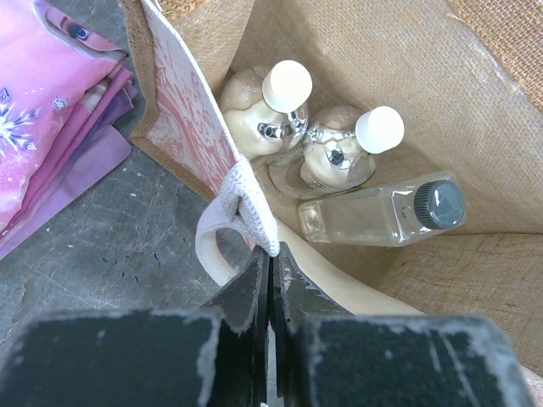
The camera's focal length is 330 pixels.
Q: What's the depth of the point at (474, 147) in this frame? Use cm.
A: 24.8cm
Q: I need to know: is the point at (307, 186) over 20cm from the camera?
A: yes
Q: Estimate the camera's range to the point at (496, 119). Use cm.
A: 22.4cm
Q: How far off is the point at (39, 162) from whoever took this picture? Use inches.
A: 10.5in
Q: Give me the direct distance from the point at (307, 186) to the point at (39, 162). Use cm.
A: 23.4cm
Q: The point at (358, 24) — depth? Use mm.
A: 224mm
